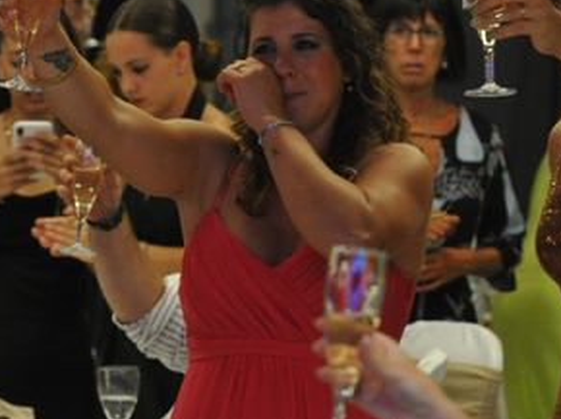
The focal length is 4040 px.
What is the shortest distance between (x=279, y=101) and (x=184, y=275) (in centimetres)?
34

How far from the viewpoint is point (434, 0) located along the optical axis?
11525mm

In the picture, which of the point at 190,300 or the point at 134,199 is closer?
the point at 190,300

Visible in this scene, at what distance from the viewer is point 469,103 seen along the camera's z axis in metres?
16.6

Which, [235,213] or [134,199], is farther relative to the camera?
[134,199]

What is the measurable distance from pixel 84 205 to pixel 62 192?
1.74 feet

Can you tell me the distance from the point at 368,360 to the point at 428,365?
433 cm

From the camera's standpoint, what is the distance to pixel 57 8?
19.7 ft

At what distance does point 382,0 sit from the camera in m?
11.6

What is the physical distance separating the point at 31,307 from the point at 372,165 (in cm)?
469

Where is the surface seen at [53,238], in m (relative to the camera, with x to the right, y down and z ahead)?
(-0.45, 0.06, 7.91)

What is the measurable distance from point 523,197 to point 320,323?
486 inches

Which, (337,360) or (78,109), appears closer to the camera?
(337,360)

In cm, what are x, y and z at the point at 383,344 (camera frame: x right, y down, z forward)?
(11, 14, 419)

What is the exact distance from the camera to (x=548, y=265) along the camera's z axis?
6.30 m

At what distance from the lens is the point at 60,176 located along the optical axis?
298 inches

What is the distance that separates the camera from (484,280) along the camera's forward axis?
11.9 meters

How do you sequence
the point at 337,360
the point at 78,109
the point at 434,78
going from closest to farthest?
1. the point at 337,360
2. the point at 78,109
3. the point at 434,78

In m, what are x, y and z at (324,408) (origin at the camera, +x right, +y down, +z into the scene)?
(0.07, 0.30, 6.06)

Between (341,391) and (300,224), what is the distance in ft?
5.80

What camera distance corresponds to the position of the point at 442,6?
11539 mm

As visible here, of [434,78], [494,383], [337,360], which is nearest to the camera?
[337,360]

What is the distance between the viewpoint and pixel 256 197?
616 centimetres
